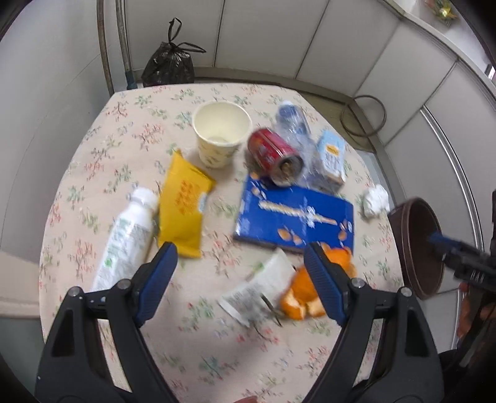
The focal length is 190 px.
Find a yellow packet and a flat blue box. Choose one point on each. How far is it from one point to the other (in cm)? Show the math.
Yellow packet: pixel (184, 206), depth ≈ 19.9 cm
Flat blue box: pixel (294, 220), depth ≈ 23.7 cm
Difference across the image ≈ 13.1 cm
Depth difference = 23.7 − 19.9 = 3.8 cm
Total distance = √(difference across the image² + depth difference²) = √(13.1² + 3.8²) = 13.6 cm
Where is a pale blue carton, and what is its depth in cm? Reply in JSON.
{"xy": [332, 158], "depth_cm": 29.7}
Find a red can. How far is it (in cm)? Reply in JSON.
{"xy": [274, 155], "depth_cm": 22.2}
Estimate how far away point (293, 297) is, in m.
0.188
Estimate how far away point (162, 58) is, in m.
0.492
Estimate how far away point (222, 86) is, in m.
0.372
